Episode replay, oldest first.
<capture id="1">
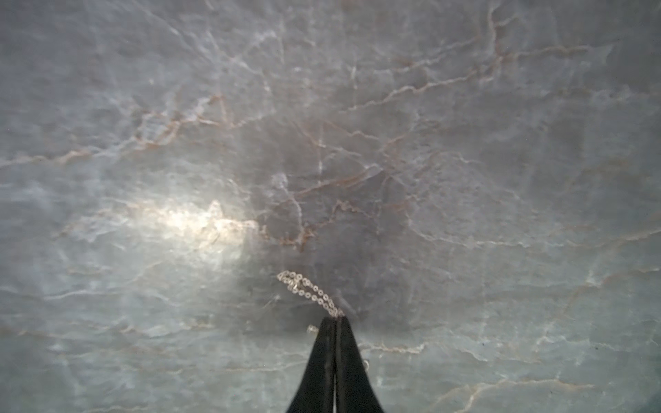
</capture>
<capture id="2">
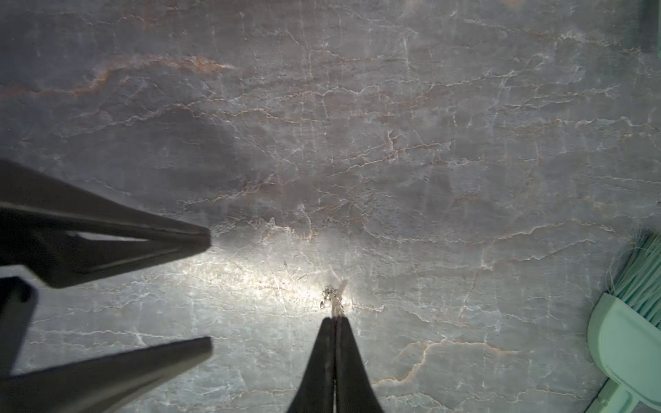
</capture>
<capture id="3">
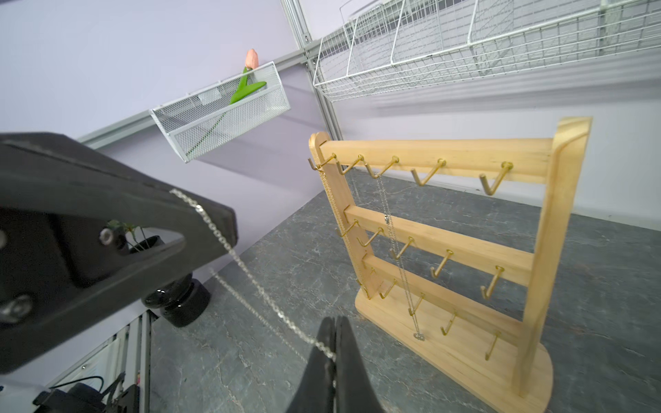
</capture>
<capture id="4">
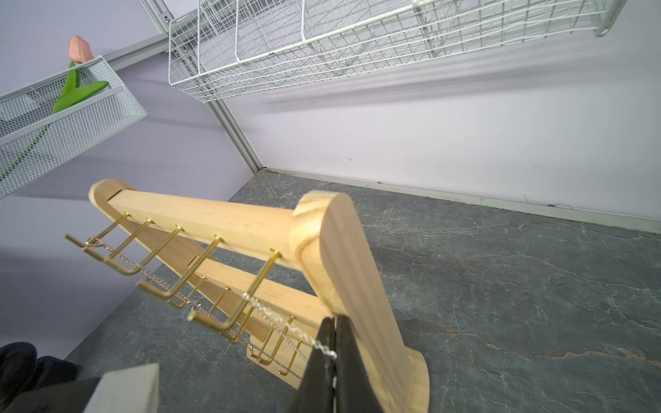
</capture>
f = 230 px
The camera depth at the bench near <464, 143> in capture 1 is 9 cm.
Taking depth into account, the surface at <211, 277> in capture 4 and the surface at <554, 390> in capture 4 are 34 cm apart.
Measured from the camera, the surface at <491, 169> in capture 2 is 19 cm away.
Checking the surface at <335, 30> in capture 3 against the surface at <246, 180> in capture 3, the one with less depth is the surface at <335, 30> in capture 3.
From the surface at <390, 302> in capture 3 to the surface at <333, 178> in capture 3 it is 22 cm.
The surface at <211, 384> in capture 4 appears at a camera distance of 34 cm.
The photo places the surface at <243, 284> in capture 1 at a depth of 9 cm.
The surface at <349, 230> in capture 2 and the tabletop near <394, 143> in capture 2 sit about 7 cm from each other.
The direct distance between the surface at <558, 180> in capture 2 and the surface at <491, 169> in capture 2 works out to 6 cm.
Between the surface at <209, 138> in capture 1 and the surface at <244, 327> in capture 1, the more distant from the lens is the surface at <244, 327> in capture 1.
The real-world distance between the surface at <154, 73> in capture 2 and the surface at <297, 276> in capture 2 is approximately 18 cm.
